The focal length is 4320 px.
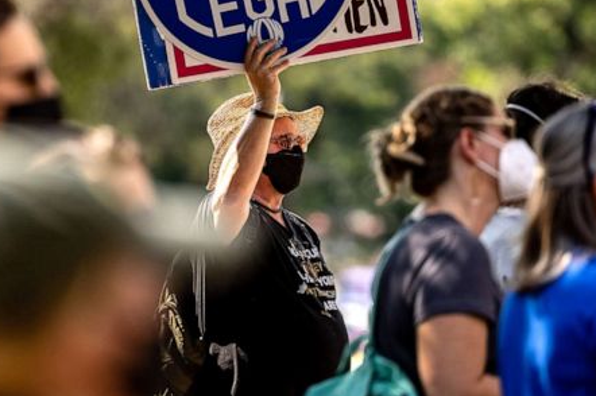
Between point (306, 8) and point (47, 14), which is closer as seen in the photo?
point (306, 8)

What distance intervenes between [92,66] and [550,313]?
2154 inches

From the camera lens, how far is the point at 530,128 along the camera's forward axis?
43.4ft

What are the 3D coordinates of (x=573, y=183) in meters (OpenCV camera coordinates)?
(0.55, -0.03, 8.68)

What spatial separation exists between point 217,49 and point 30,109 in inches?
177

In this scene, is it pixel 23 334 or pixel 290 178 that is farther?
pixel 290 178

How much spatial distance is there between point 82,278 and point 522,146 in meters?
6.65

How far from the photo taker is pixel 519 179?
436 inches

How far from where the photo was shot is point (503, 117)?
11.1 metres

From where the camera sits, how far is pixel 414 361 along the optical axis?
10126 millimetres

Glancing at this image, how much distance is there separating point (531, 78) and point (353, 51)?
267cm

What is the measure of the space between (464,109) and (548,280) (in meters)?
2.43

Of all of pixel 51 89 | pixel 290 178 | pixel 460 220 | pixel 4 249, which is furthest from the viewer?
pixel 290 178

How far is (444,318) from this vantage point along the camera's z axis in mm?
9829

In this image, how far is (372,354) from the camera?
10.1m

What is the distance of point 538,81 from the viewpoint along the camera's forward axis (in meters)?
13.7

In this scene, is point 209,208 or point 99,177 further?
point 209,208

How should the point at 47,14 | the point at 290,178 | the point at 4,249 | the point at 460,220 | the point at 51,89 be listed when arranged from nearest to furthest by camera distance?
the point at 4,249 < the point at 51,89 < the point at 460,220 < the point at 290,178 < the point at 47,14

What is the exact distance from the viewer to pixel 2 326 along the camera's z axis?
4.62 m

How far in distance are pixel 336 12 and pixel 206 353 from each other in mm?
1199

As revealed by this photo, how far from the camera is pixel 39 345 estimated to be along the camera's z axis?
4.65 metres

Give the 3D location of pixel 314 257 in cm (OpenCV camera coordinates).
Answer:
(5, 18, 1265)

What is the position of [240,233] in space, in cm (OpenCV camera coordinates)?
(-16, 10, 1234)
